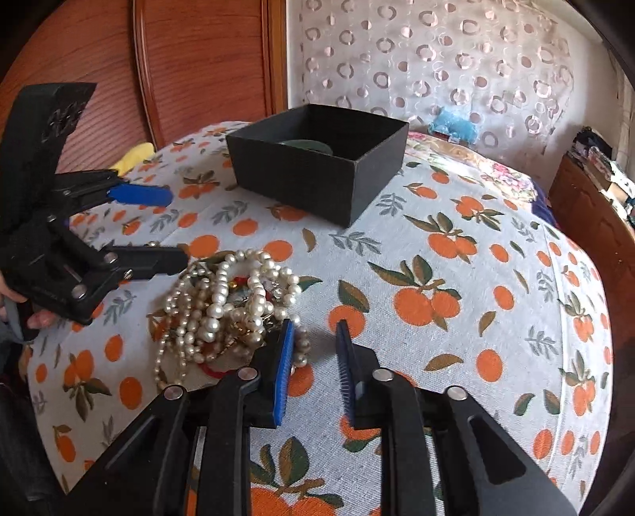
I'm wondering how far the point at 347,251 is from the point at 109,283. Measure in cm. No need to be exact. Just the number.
15
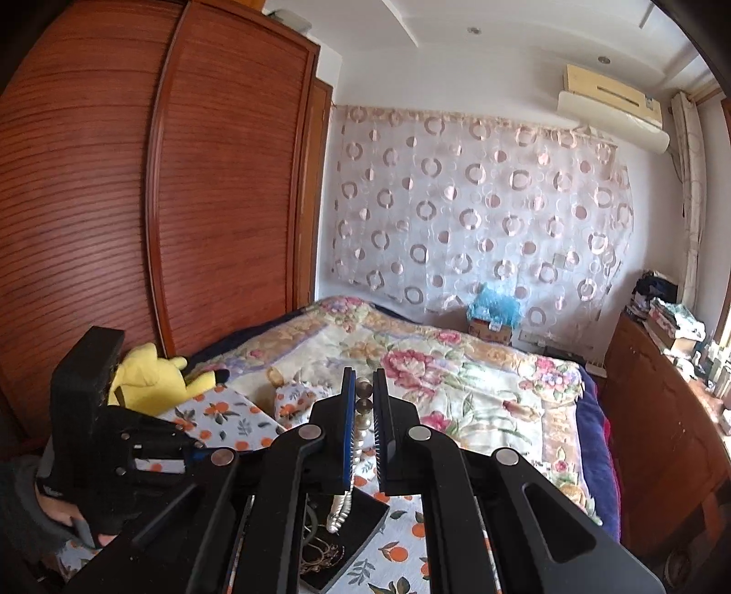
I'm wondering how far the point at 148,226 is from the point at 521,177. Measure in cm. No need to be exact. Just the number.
198
